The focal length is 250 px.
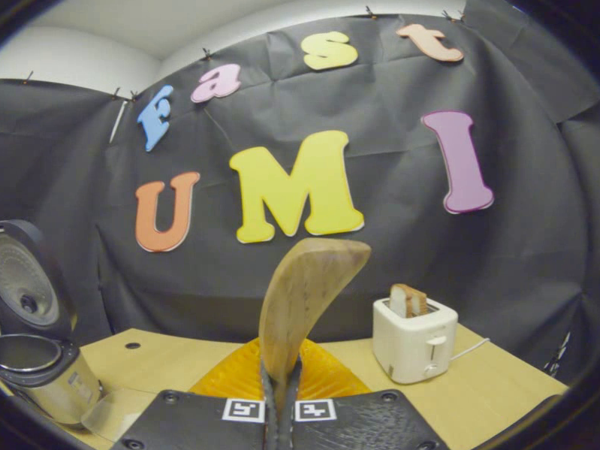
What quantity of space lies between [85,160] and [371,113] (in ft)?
4.188

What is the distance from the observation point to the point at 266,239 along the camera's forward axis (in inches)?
26.79

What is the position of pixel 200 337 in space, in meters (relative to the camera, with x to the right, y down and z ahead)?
(-0.339, 0.440, 0.725)

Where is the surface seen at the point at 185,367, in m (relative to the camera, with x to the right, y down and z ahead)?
(-0.281, 0.404, 0.474)

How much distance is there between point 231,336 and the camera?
69.3 centimetres

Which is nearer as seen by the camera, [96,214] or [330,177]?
[330,177]

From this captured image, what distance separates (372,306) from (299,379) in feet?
1.872

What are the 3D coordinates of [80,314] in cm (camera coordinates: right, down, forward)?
(-99.4, 44.1, 71.3)

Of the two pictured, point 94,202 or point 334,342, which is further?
point 94,202

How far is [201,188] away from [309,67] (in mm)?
601

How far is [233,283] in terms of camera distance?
0.692 m

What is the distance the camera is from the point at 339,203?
63.0 centimetres

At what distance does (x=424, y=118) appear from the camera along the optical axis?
561 mm

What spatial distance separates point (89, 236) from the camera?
2.792 feet

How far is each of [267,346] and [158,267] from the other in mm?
857

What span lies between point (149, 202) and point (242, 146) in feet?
1.476

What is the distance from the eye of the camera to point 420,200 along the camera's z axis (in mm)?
568

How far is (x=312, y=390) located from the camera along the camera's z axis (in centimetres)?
7.9

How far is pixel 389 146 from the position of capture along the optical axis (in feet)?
1.960

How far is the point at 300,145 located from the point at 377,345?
0.624 metres

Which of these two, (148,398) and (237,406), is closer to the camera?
(237,406)

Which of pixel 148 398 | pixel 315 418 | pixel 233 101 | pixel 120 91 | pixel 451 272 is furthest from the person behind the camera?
pixel 120 91

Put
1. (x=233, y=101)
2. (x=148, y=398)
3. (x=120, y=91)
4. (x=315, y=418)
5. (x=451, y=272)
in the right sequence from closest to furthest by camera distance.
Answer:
(x=315, y=418) → (x=148, y=398) → (x=451, y=272) → (x=233, y=101) → (x=120, y=91)
